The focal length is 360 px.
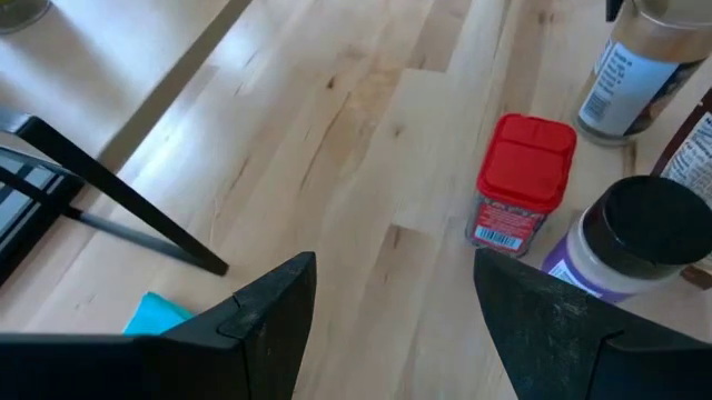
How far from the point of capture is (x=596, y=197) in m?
0.281

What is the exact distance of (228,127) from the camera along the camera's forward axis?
381 millimetres

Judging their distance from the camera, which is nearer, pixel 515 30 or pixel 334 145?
pixel 334 145

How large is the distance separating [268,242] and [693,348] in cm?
28.7

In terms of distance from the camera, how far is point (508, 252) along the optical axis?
261 mm

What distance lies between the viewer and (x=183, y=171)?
14.15 inches

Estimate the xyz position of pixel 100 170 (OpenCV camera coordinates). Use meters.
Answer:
(-0.126, -0.016, 0.174)

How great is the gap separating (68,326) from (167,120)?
0.223 m

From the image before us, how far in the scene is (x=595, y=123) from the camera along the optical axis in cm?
28.5

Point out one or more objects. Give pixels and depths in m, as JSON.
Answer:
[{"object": "red box", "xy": [523, 182], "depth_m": 0.205}]

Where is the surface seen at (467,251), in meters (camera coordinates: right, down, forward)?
(0.083, 0.037, 0.275)

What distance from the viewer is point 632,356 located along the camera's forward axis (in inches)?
1.96

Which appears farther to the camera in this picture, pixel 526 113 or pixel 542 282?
pixel 526 113

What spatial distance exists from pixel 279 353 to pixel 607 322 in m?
0.062

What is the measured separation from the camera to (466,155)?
318mm

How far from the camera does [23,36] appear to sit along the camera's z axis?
0.821ft

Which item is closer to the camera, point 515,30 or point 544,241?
point 544,241

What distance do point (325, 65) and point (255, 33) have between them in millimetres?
123
